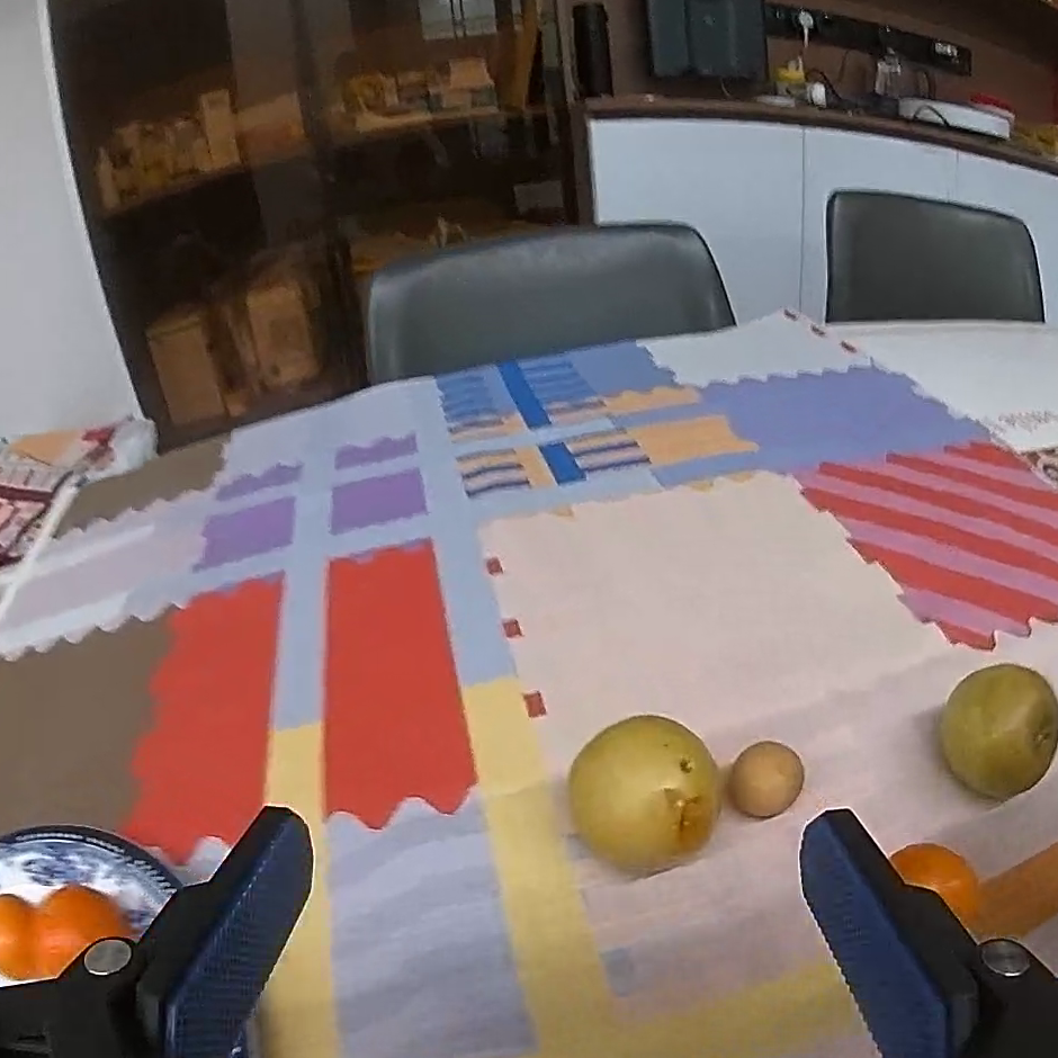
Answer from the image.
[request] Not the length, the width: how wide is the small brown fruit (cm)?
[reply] Approximately 2.8 centimeters.
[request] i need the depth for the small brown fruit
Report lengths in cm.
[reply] Approximately 21.7 centimeters.
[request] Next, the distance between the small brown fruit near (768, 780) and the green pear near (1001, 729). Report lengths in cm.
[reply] Approximately 8.4 centimeters.
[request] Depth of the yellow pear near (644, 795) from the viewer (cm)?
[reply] Approximately 19.3 centimeters.
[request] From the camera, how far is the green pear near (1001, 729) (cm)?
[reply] Approximately 19.8 centimeters.
